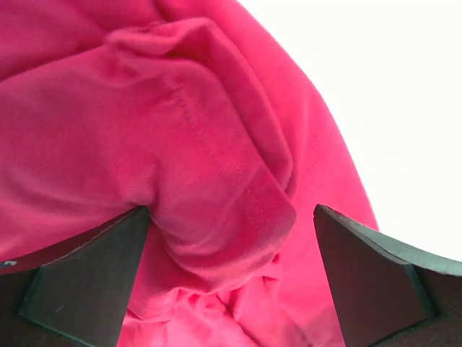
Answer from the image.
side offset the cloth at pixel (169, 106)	26 millimetres left.
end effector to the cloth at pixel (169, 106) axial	21 millimetres.
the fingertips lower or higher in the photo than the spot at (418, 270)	Higher.
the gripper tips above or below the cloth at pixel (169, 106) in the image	Below.
